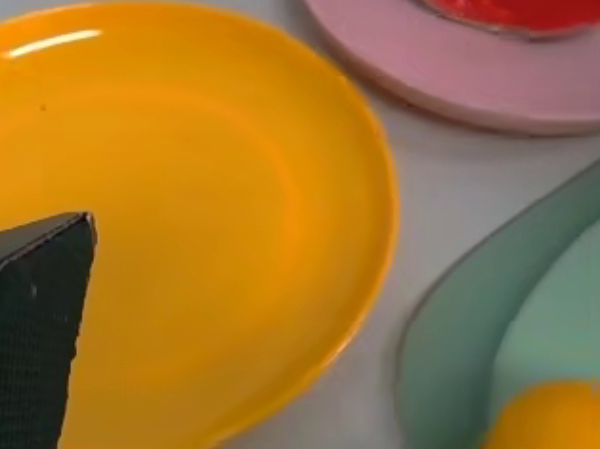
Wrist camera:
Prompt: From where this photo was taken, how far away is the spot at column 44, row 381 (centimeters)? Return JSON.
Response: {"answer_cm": 8.3}

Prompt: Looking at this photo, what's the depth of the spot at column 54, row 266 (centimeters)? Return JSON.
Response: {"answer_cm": 8.7}

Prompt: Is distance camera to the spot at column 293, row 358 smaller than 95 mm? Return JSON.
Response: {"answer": false}

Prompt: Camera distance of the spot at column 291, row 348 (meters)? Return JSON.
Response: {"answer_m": 0.226}

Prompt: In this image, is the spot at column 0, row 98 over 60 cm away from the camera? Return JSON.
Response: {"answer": false}

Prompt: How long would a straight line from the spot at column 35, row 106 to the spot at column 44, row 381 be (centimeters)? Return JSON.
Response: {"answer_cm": 22.4}

